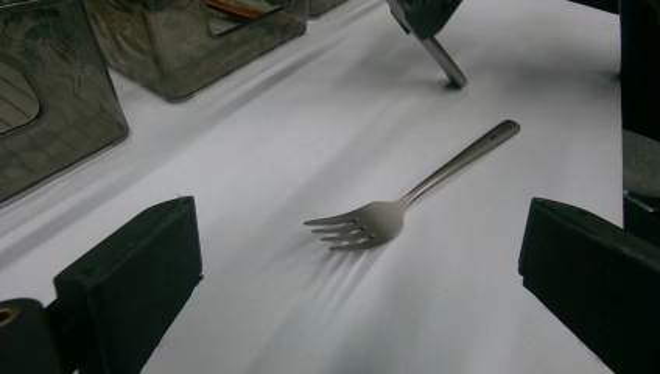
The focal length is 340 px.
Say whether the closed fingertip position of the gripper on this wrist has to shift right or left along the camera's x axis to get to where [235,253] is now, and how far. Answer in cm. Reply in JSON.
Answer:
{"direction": "left", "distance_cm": 5.3}

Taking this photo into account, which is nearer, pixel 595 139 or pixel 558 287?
pixel 558 287

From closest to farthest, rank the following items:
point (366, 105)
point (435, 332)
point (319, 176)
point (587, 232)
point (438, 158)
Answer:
point (587, 232) < point (435, 332) < point (319, 176) < point (438, 158) < point (366, 105)

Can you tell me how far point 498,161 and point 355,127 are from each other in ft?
0.32

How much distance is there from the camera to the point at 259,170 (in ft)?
0.63

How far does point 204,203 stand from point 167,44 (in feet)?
0.31

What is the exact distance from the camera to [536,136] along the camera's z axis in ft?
0.80

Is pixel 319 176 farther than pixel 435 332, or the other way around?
pixel 319 176

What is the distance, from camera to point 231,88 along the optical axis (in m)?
0.24

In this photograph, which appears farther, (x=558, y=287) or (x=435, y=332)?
(x=435, y=332)

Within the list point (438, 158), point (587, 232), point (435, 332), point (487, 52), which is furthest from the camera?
point (487, 52)

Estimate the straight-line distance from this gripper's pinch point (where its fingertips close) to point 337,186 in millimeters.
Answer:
77

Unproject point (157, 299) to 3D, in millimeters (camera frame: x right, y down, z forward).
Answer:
(-35, 23, 69)

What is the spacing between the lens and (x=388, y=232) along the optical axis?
0.17 metres

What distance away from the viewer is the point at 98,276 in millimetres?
54

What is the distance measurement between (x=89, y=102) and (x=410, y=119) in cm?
19.0

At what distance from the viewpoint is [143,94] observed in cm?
22.2

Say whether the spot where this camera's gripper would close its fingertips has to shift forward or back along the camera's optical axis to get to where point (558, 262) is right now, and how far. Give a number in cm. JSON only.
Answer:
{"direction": "back", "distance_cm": 4.1}

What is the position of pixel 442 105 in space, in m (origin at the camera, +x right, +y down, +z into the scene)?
(0.085, -0.062, 0.256)

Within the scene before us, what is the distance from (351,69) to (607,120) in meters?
0.21

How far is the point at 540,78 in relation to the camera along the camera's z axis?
30.3 centimetres

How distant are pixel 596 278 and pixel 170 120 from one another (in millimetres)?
217

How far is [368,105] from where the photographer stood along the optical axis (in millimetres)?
244

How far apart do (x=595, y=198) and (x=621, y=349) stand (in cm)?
18.5

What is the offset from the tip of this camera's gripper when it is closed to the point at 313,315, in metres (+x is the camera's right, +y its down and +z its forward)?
(-0.016, 0.046, 0.027)

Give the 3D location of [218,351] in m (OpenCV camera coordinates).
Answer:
(-0.042, 0.062, 0.127)

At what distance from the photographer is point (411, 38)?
1.067 feet
